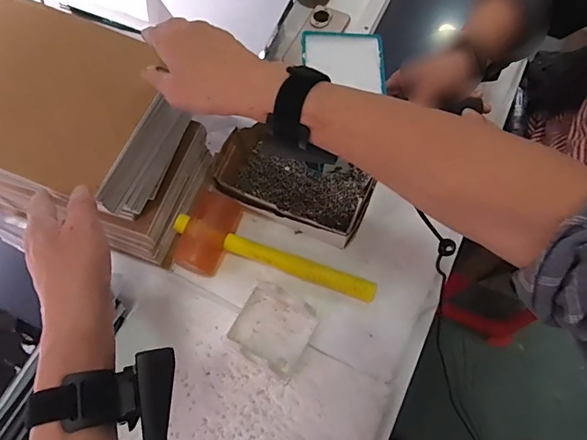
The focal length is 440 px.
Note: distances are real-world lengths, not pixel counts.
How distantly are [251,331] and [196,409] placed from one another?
129 millimetres

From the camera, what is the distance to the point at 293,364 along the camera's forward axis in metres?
0.64

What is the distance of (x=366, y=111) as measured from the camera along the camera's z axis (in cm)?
31.5

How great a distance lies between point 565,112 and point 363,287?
0.54m

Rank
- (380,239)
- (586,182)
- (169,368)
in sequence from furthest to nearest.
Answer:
(380,239)
(169,368)
(586,182)

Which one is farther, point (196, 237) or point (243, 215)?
point (243, 215)

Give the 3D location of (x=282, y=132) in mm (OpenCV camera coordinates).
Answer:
(-8, -68, 343)

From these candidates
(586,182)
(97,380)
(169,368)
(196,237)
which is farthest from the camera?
(196,237)

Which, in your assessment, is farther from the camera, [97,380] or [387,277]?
[387,277]

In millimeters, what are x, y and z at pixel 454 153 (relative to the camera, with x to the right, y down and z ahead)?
(104, -43, 287)

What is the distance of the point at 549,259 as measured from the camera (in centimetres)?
24.6

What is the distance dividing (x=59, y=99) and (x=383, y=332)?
53.2 cm

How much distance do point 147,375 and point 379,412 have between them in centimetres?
40.0

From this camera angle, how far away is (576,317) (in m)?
0.24

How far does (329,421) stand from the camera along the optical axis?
614 millimetres

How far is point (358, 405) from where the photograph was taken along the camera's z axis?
0.62 metres

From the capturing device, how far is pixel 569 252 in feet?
0.78

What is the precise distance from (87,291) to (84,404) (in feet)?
0.25

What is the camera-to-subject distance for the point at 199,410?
617 mm

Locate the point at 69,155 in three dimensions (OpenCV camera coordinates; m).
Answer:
(-0.237, -0.068, 0.467)

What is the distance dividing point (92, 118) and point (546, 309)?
466 mm

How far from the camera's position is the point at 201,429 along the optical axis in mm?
608

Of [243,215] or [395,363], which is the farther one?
[243,215]
